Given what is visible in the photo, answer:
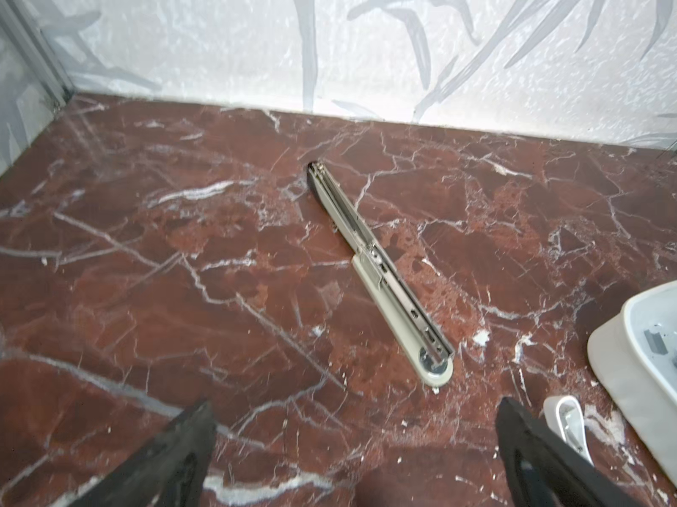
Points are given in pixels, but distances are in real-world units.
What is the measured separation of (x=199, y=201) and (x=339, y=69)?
30.8cm

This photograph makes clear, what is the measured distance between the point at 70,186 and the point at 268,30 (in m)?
0.33

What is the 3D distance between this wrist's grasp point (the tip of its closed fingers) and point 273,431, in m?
0.18

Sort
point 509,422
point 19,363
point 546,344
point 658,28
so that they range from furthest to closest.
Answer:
point 658,28
point 546,344
point 19,363
point 509,422

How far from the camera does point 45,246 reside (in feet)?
1.02

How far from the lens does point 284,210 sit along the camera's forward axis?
0.37m

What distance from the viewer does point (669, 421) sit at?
220mm

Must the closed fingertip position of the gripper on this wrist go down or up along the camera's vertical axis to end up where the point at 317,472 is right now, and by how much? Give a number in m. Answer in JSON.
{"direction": "down", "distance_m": 0.110}

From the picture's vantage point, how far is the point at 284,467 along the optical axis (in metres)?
0.23

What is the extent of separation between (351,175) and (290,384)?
274 millimetres

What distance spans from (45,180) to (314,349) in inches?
14.76

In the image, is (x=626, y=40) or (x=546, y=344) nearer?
(x=546, y=344)

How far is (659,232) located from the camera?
0.41m

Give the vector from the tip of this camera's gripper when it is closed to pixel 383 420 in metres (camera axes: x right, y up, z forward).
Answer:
(0.035, -0.086, 0.154)

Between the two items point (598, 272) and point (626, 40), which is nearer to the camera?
point (598, 272)

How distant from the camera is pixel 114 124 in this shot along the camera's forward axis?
428mm

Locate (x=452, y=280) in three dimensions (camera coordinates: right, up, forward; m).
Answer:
(0.137, -0.030, 0.332)

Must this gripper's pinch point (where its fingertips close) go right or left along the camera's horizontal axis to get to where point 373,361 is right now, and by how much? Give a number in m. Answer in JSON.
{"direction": "right", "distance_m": 0.030}

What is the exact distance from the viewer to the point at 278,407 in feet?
0.81

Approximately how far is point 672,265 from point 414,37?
49.3 centimetres

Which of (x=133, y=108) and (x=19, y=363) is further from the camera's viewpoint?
(x=133, y=108)

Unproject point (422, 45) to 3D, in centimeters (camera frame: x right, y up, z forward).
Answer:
(13.7, 31.4, 45.0)

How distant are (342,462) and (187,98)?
529 millimetres

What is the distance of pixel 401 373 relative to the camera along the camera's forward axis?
270mm

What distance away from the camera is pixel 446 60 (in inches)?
18.37

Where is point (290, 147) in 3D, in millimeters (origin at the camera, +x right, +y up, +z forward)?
(-71, 151, 437)

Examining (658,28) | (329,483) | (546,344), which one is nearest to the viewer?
(329,483)
